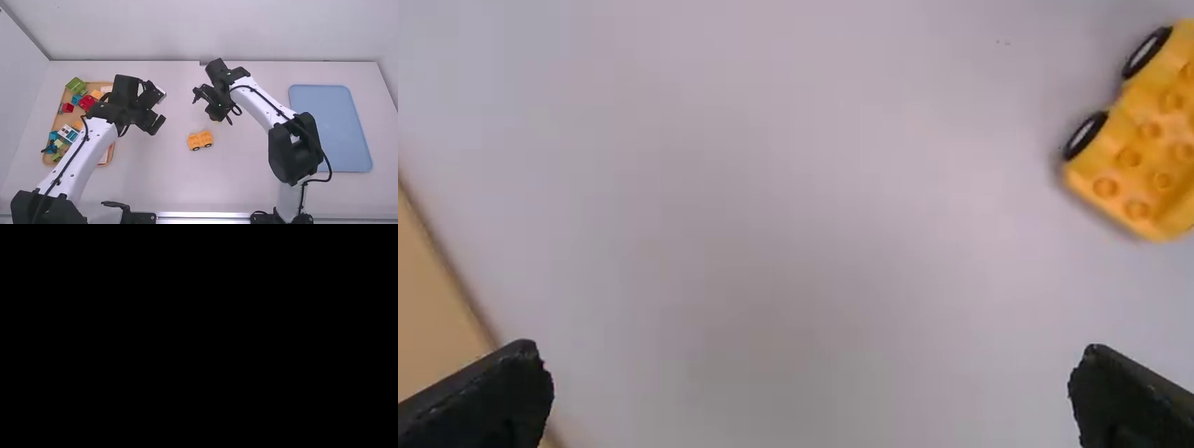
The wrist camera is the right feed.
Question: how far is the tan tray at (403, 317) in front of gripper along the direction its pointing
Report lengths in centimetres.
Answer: Looks like 16.5 centimetres.

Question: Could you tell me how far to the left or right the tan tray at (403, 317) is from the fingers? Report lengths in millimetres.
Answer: It comes to 224 millimetres to the left.

